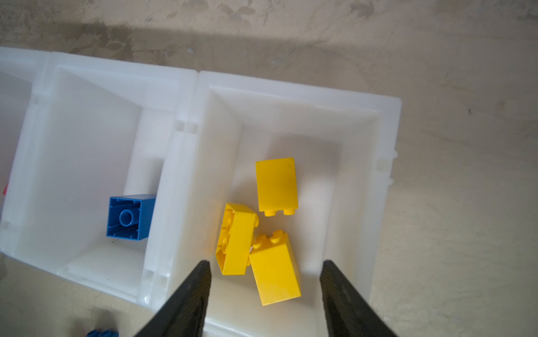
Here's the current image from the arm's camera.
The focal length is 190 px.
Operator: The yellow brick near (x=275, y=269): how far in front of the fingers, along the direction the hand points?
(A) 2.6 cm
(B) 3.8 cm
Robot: B
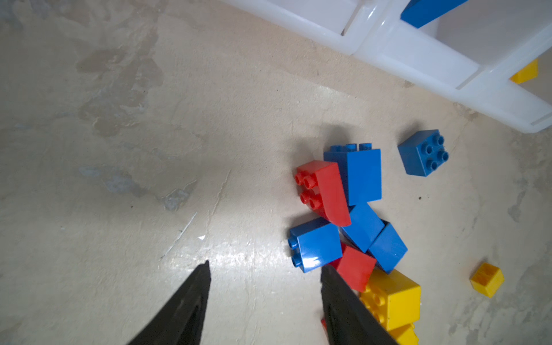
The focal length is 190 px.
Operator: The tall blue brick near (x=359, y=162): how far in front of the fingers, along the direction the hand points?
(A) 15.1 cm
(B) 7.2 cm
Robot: B
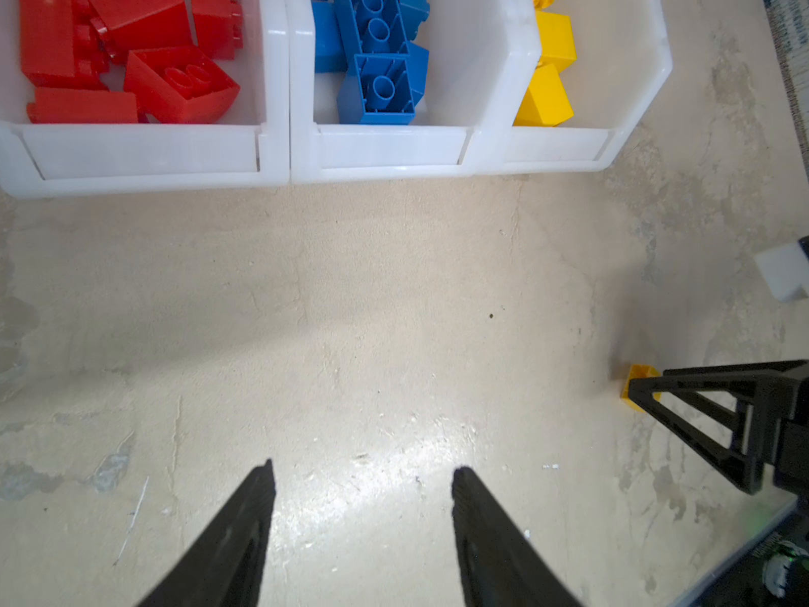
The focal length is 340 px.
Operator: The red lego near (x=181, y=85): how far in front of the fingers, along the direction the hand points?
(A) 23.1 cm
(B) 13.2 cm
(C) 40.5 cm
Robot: B
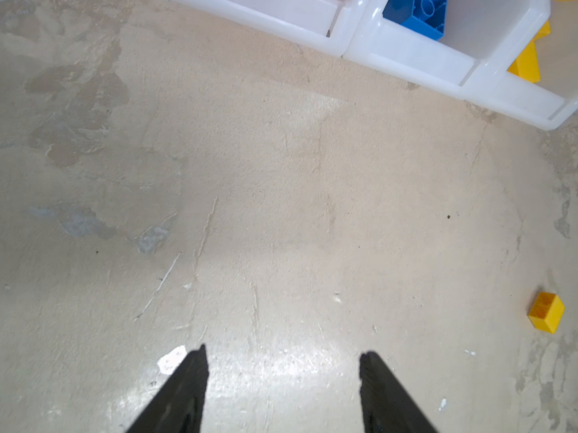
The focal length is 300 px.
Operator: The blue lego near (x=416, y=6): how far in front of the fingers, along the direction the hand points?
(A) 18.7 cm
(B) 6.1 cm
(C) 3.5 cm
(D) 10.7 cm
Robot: A
